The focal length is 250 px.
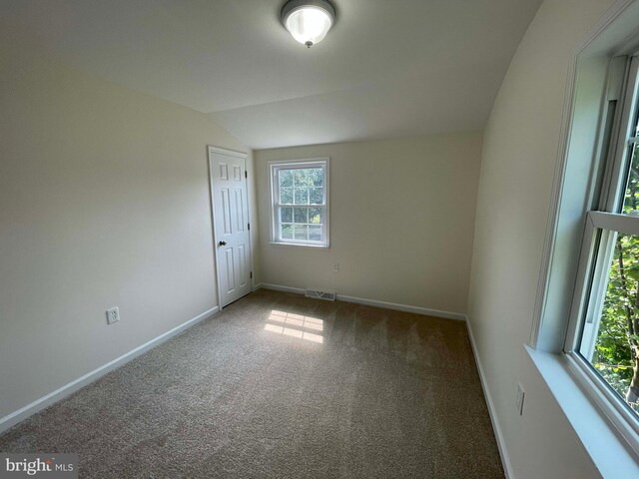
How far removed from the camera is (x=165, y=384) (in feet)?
6.61

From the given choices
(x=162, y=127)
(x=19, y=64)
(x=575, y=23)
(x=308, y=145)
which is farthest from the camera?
(x=308, y=145)

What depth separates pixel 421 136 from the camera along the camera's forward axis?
2887mm

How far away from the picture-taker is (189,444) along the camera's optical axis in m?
1.51

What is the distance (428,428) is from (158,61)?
316 centimetres

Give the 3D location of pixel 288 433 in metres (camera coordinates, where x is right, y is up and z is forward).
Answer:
(-0.20, -1.22, 1.58)

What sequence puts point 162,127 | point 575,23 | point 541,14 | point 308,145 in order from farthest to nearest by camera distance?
1. point 308,145
2. point 162,127
3. point 541,14
4. point 575,23

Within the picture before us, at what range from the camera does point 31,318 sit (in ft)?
5.60

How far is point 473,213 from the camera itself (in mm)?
2818

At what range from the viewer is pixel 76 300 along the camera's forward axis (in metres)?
1.93

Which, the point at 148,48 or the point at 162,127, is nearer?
the point at 148,48

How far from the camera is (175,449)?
1484 mm

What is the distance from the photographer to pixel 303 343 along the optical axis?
257 centimetres

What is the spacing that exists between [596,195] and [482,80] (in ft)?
5.06

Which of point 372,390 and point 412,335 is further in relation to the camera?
point 412,335

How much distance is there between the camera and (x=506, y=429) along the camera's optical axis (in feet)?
4.58

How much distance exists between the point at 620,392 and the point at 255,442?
170 cm

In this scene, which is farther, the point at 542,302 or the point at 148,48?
the point at 148,48

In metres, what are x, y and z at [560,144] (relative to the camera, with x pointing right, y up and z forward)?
(0.94, 0.37, 0.98)

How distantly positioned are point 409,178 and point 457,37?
1.54 m

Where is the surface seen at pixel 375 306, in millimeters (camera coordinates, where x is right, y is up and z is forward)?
(763, -911, 3408)

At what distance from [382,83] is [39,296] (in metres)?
3.06

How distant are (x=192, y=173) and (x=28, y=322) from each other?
1.79 meters
